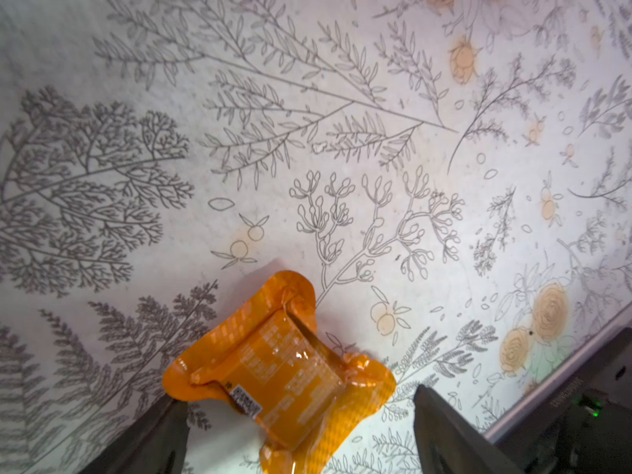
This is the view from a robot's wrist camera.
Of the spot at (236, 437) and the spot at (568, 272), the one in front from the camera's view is the spot at (236, 437).
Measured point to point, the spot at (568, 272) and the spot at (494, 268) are 7.4 cm apart.
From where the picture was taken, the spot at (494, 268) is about 15.3 cm away.
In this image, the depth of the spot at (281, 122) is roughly 10.1 cm.
